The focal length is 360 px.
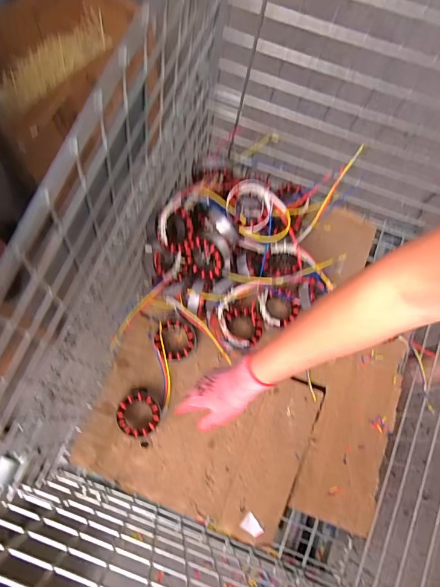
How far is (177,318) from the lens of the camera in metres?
0.73

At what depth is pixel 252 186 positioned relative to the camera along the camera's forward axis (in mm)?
733

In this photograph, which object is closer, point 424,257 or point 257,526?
point 424,257

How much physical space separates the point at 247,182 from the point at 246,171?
0.18 m

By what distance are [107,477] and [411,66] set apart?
32.76 inches

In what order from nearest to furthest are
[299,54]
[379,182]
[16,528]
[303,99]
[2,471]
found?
1. [16,528]
2. [2,471]
3. [299,54]
4. [303,99]
5. [379,182]

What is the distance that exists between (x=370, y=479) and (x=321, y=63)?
735mm

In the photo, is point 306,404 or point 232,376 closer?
point 232,376

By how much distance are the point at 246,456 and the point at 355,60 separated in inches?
26.94

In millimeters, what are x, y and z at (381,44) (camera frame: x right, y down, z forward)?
(209, -328, 585)

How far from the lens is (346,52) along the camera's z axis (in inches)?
23.88

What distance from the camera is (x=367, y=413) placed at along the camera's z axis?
0.76 m

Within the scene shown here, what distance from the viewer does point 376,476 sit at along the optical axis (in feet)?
2.32

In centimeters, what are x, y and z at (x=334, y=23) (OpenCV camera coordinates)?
(14.5, -35.7, 57.9)

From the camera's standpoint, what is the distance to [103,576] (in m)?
0.60

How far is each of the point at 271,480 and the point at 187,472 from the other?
16.6cm

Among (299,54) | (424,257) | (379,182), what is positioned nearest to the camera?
(424,257)

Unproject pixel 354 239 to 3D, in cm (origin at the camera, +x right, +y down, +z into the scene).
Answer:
(30.7, -10.8, 94.3)

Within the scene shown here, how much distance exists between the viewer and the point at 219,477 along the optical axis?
66.6 cm

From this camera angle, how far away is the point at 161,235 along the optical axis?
630 millimetres

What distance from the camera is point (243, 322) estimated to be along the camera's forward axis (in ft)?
2.49

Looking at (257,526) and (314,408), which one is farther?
(314,408)

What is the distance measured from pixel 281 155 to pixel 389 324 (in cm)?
55.5
